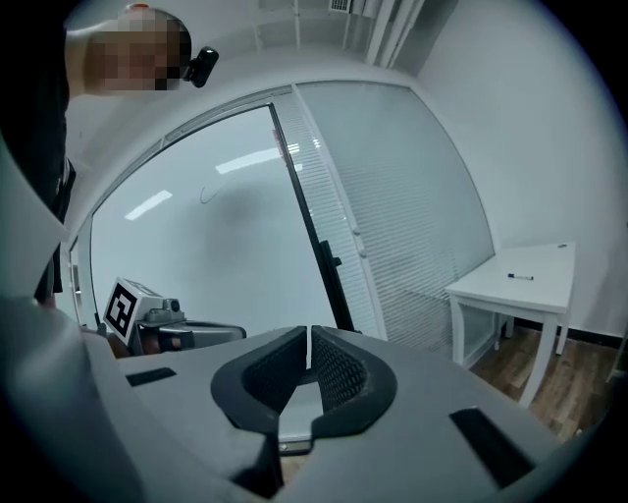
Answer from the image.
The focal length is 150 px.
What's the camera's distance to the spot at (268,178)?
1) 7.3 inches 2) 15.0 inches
2) 15.0 inches
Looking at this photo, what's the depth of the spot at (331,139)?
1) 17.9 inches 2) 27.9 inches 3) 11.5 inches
2) 27.9 inches
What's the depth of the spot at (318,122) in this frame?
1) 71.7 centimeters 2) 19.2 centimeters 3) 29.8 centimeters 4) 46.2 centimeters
1) 71.7 centimeters
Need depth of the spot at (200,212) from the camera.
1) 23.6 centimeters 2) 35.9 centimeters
2) 35.9 centimeters
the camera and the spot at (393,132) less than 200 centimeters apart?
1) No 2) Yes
2) Yes
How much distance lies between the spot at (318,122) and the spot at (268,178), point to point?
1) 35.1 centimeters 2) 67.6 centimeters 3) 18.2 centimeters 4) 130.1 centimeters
2) 67.6 centimeters
